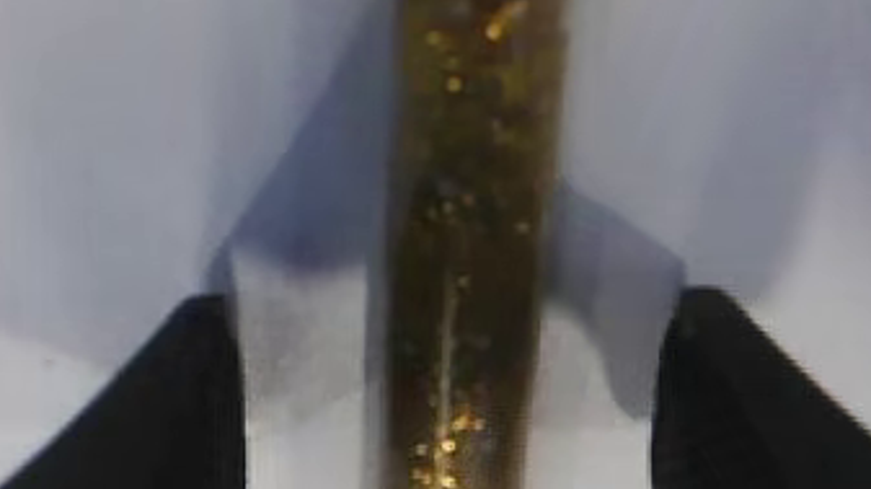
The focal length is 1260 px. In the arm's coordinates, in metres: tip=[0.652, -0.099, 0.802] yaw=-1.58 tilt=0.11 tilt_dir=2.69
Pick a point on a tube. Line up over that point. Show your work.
Tube: pixel (474, 270)
Where the gripper would land: (443, 330)
Offset right in the picture: about 0.003 m
Offset up in the picture: about 0.015 m
Picture right, in the arm's axes = (cos(yaw), sin(yaw)) = (cos(-1.58), sin(-1.58)) = (-0.009, -1.000)
Picture up, in the arm's axes = (-sin(yaw), cos(yaw)) = (1.000, -0.009)
Move = offset right * picture right + offset up * picture up = 0.003 * (-0.009, -1.000) + 0.015 * (1.000, -0.009) = (0.015, -0.003) m
Target = tip + move = (0.652, -0.099) + (0.015, -0.003) = (0.667, -0.102) m
Distance to move = sqrt(0.015^2 + (-0.003)^2) = 0.015 m
Lined up before moving (within 0.02 m)? 0.015 < 0.02, so yes
